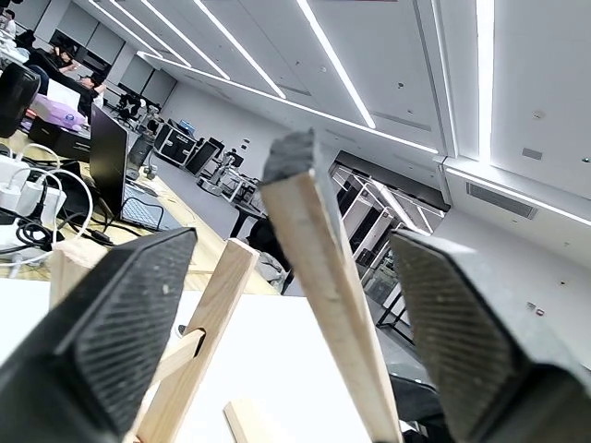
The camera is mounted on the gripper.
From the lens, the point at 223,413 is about 40 cm away.
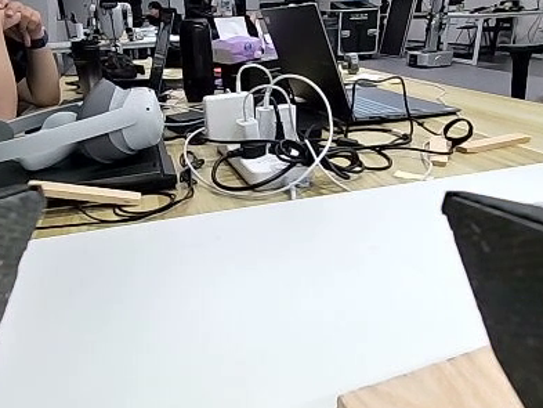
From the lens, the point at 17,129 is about 67 cm away.
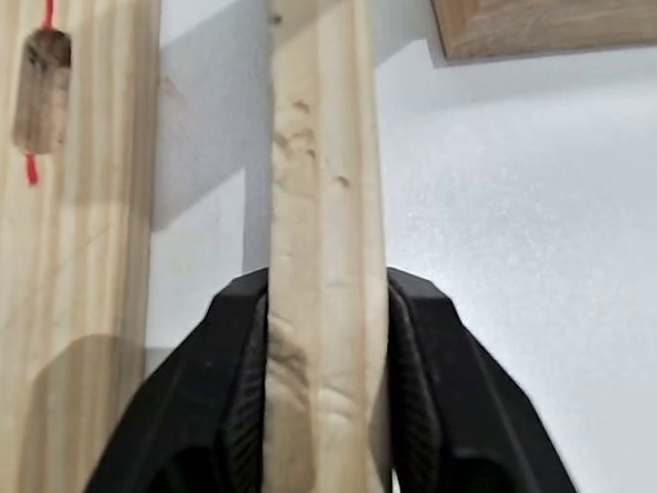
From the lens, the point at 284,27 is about 10 cm away.
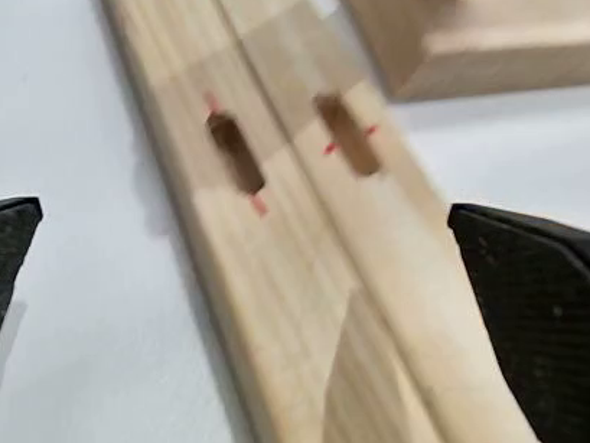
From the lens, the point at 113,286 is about 12 cm away.
